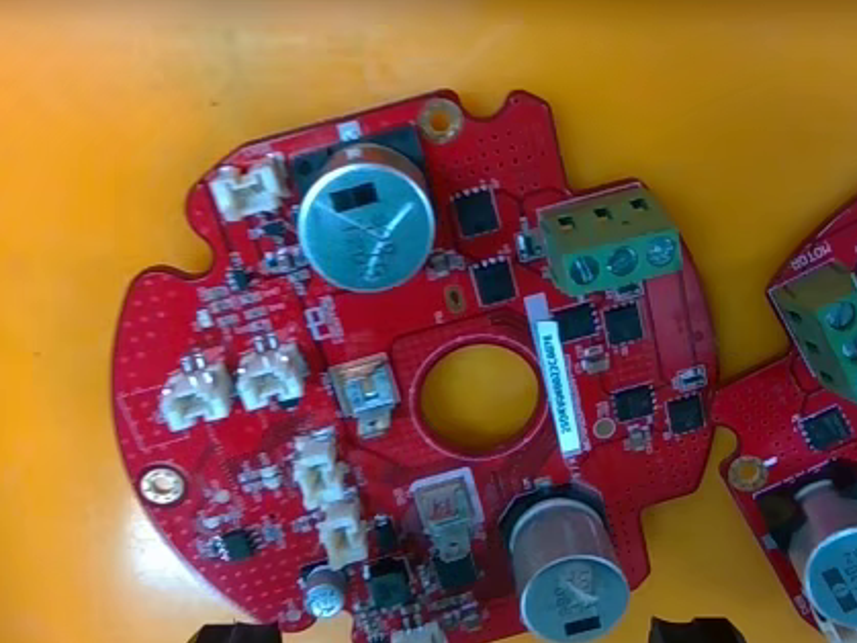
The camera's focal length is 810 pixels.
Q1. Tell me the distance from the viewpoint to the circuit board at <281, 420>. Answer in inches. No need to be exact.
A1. Around 5 inches.

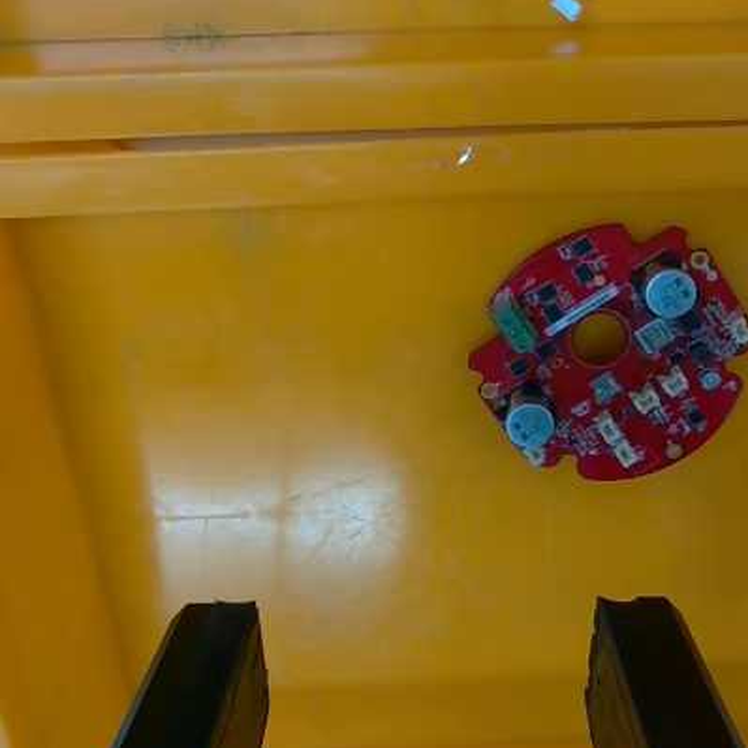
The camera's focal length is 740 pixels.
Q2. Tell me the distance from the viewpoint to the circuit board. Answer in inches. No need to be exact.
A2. Around 10 inches.

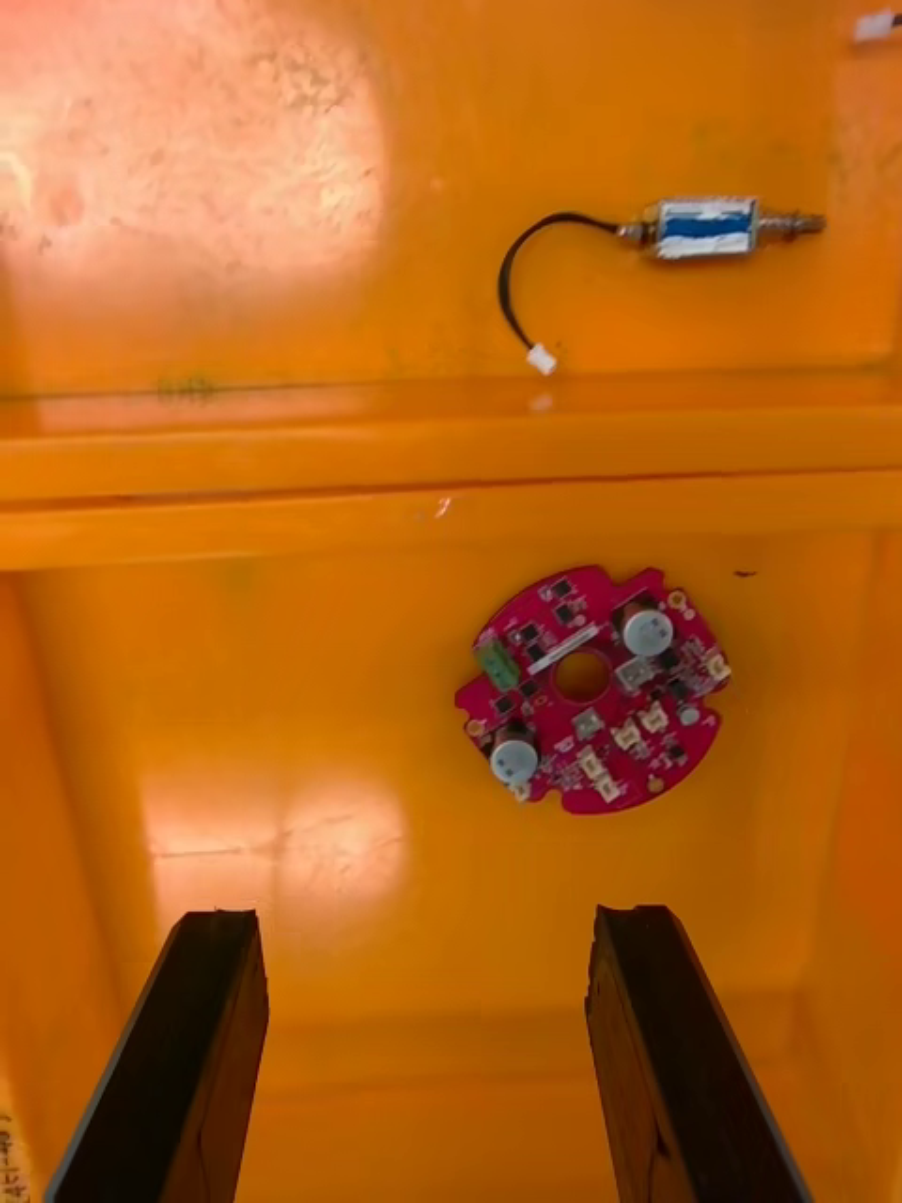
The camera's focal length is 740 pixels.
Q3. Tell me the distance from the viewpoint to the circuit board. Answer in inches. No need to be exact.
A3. Around 10 inches.

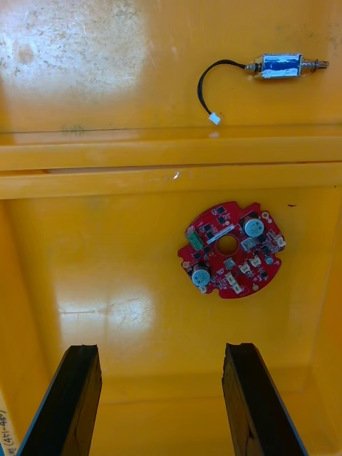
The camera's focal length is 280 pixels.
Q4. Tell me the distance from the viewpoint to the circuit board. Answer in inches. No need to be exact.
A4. Around 10 inches.

